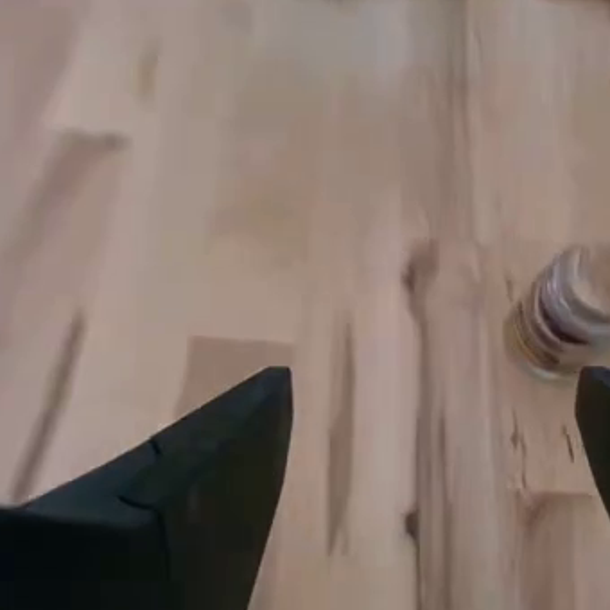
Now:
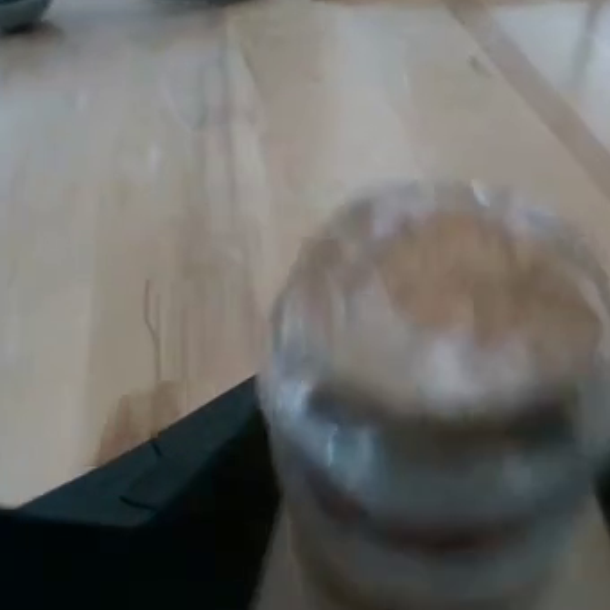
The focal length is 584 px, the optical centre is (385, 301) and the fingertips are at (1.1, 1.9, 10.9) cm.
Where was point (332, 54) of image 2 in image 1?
[529, 46]
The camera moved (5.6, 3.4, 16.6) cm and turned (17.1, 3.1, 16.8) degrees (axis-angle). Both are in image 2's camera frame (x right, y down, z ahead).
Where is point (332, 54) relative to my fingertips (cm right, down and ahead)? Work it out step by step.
In image 1: (529, 46)
Lens distortion: small
Without the rotation = (529, 46) rotated by (-17.1, -3.1, -16.8) degrees = (437, 211)
Disparity in y = 211 - 54 = 157 px
Pixels from centre = 211 - 301 = -90 px
Depth = (focal length × move down - pixels from centre × move ahead) / disparity = (584 × 3.4 - (-90) × 16.6) / 157 = (1985.6 - (-1494)) / 157 = 3479.6 / 157 = 22.2 cm
Right of the camera = (x - centre x) × depth / focal length = (332 - 385) × 22.2 / 584 = -2.0 cm
Down from the camera = (y - centre y) × depth / focal length = (54 - 301) × 22.2 / 584 = -9.4 cm
Offset = (right, down, depth) - fingertips = (-2.0, -9.4, 22.2) - (1.1, 1.9, 10.9) = (-3.1, -11.3, 11.3) cm
Between the fingers? no
